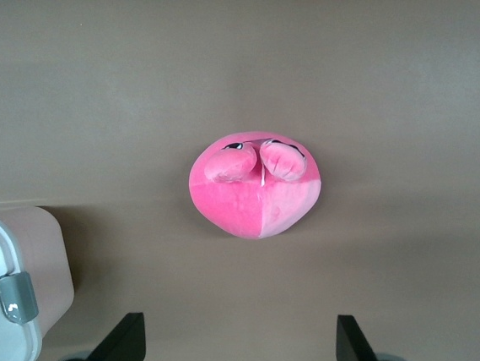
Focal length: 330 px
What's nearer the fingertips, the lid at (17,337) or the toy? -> The toy.
